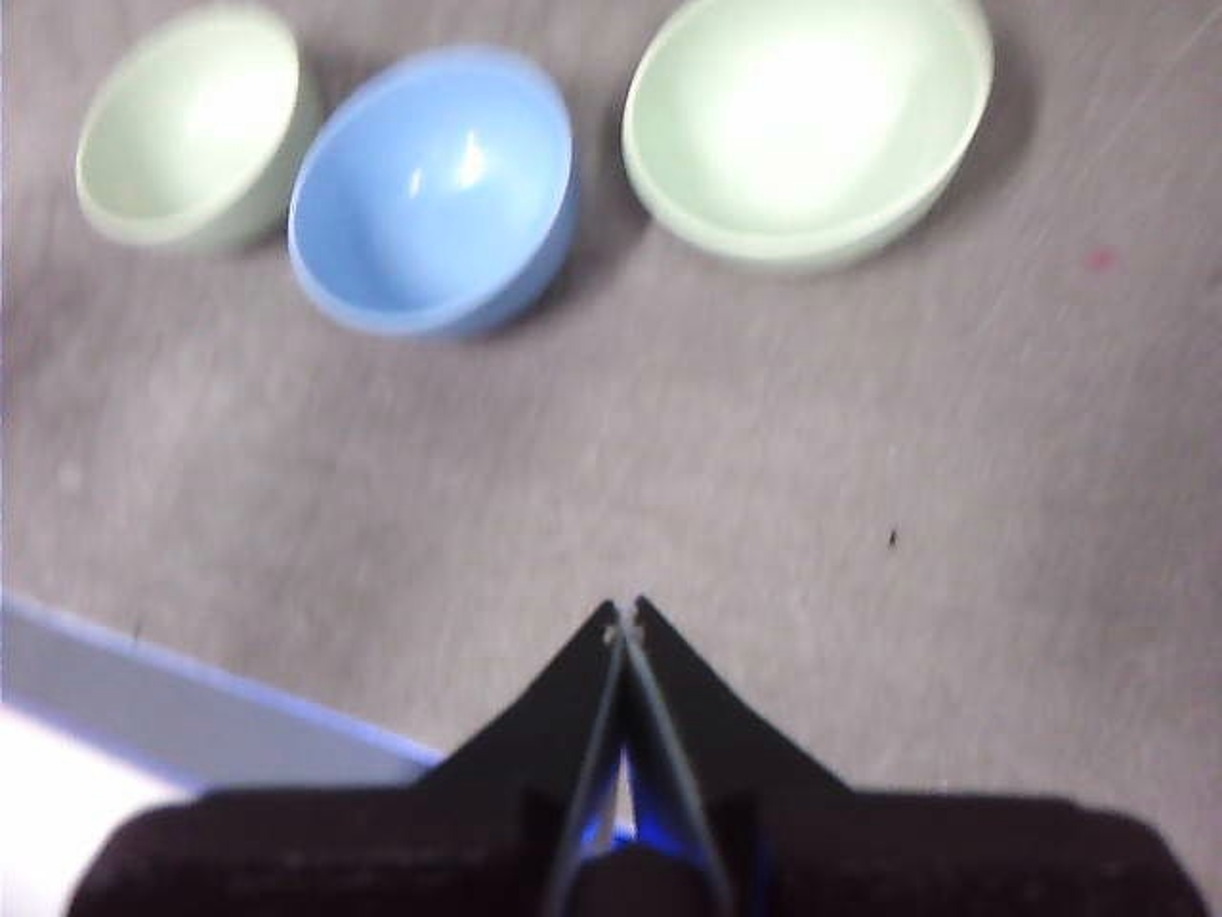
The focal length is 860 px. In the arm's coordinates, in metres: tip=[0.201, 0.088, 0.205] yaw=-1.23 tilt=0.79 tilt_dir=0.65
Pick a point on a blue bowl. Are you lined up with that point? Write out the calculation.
Blue bowl: pixel (434, 195)
Where the gripper would land if lowered vertically: (779, 724)
Gap right in the image ≈ -0.156 m
Gap up in the image ≈ 0.252 m
Image right, in the arm's axes = (cos(yaw), sin(yaw)) = (cos(-1.23), sin(-1.23)) = (0.334, -0.942)
Image up, in the arm's axes = (-sin(yaw), cos(yaw)) = (0.942, 0.334)
Move = gap right × image right + gap up × image up = -0.156 × (0.334, -0.942) + 0.252 × (0.942, 0.334) = (0.185, 0.231) m
Target = tip + move = (0.201, 0.088) + (0.185, 0.231) = (0.386, 0.319) m
Length of the move = √(0.185² + 0.231²) = 0.296 m
Lined up (within 0.02 m)? 0.296 ≥ 0.02, so no
